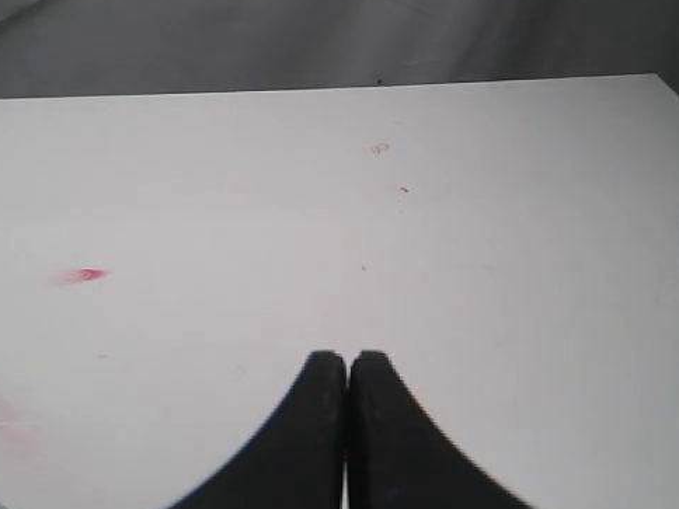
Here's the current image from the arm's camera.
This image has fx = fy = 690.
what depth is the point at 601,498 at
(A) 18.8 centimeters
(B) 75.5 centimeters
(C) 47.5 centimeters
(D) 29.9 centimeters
(D)
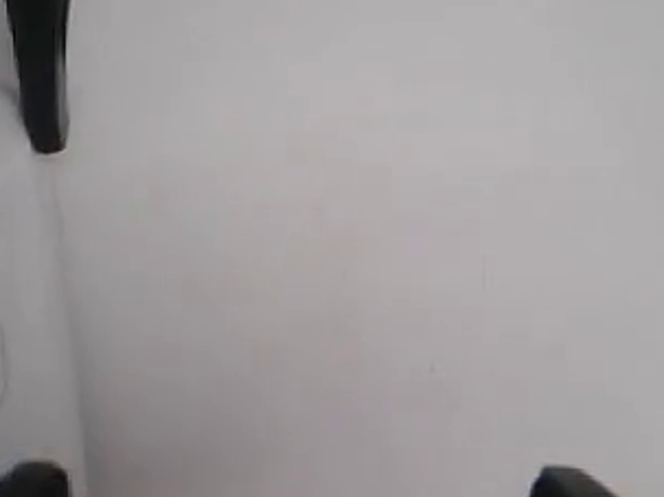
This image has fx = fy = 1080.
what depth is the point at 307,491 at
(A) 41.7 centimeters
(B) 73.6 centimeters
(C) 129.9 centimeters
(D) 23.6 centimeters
(D)
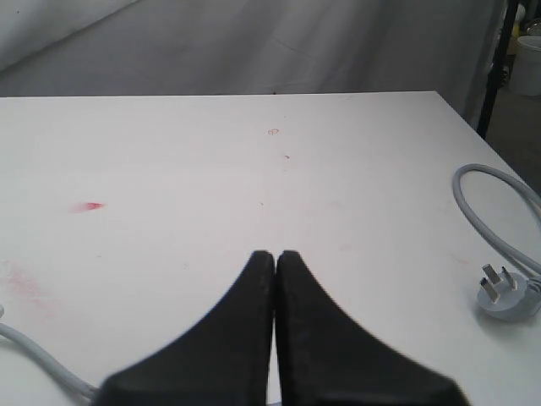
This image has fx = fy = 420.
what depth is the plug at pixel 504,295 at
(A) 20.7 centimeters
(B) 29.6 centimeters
(B)
